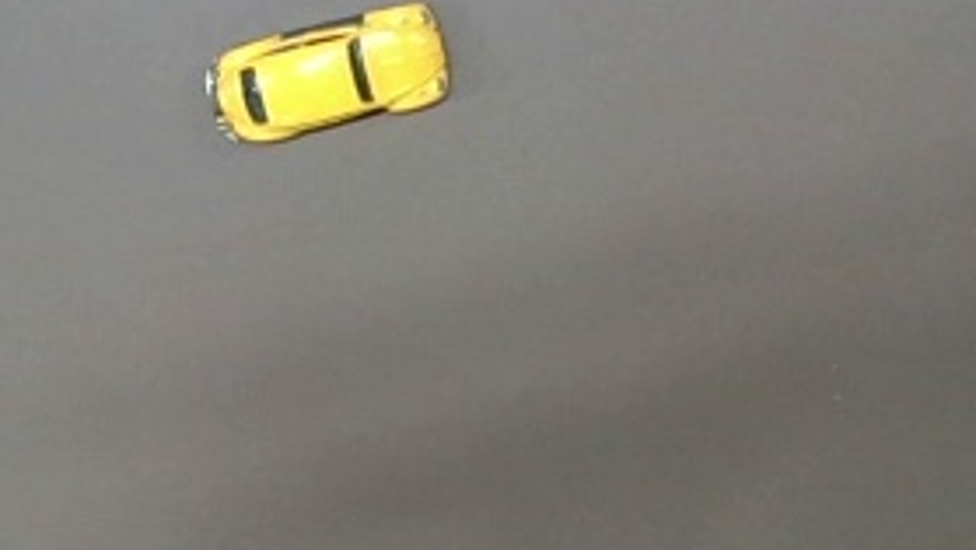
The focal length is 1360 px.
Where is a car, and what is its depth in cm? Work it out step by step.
Location: (330, 75)
Edges: (215, 105), (446, 48)
Apparent size = sqrt((446 - 215)^2 + (105 - 48)^2) = 238 px
Real size: about 10.9 cm
Distance = focal length * real size / apparent size = 1360 * 10.9 / 238 = 62.3 cm
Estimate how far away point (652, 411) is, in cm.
67.2
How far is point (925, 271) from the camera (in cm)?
65.6
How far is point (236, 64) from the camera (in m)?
0.616
